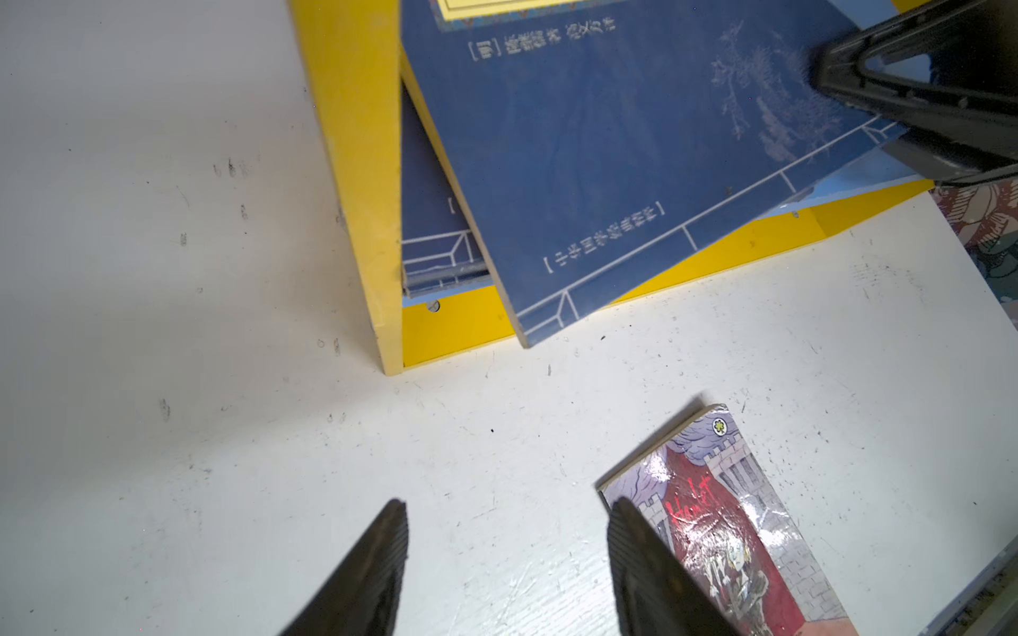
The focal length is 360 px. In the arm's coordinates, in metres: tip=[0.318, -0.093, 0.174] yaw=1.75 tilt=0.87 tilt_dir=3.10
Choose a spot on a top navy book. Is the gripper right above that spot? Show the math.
Top navy book: pixel (606, 165)
Spot straight below the gripper: (441, 485)
Error right in the picture ≈ 0.033 m
Error up in the picture ≈ 0.103 m
Picture right, in the arm's axes = (cos(yaw), sin(yaw)) = (cos(1.75), sin(1.75)) = (-0.178, 0.984)
Picture up, in the arm's axes = (-sin(yaw), cos(yaw)) = (-0.984, -0.178)
Move = error right × picture right + error up × picture up = 0.033 × (-0.178, 0.984) + 0.103 × (-0.984, -0.178) = (-0.107, 0.014) m
New position = tip + move = (0.318, -0.093) + (-0.107, 0.014) = (0.211, -0.079) m
Distance to move = √((-0.107)² + 0.014²) = 0.108 m
Lined up (within 0.02 m)? 0.108 ≥ 0.02, so no
